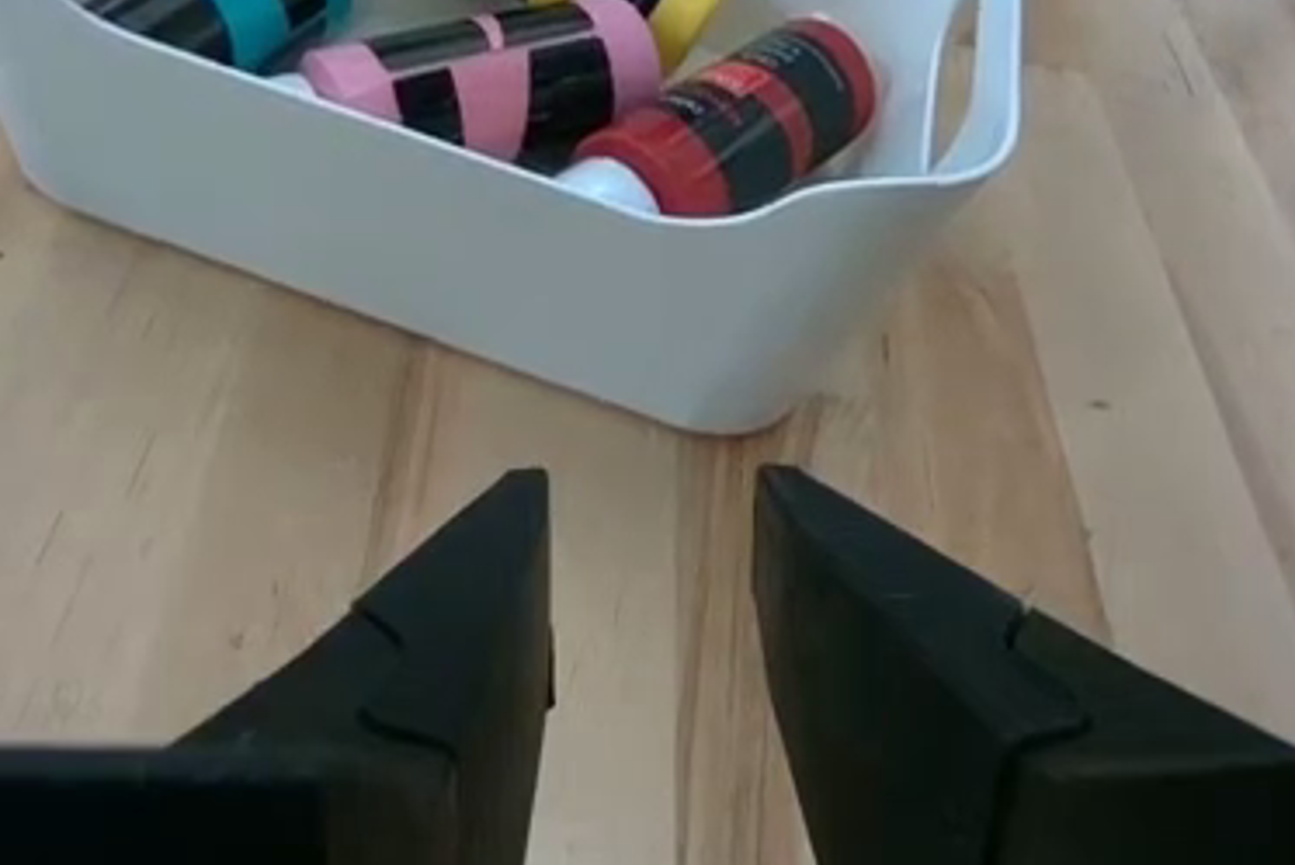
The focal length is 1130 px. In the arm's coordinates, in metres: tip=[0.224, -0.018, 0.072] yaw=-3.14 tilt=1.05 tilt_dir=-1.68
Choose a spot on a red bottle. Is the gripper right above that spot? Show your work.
Red bottle: pixel (699, 158)
Where the gripper would land: (522, 790)
Gap right in the image ≈ 0.027 m
Gap up in the image ≈ 0.110 m
Image right, in the arm's axes = (cos(yaw), sin(yaw)) = (cos(-3.14), sin(-3.14)) = (-1.000, -0.002)
Image up, in the arm's axes = (-sin(yaw), cos(yaw)) = (0.002, -1.000)
Move = gap right · image right + gap up · image up = 0.027 · (-1.000, -0.002) + 0.110 · (0.002, -1.000) = (-0.027, -0.110) m
Target = tip + move = (0.224, -0.018) + (-0.027, -0.110) = (0.197, -0.128) m
Length of the move = √((-0.027)² + (-0.110)²) = 0.113 m
Lined up (within 0.02 m)? 0.113 ≥ 0.02, so no
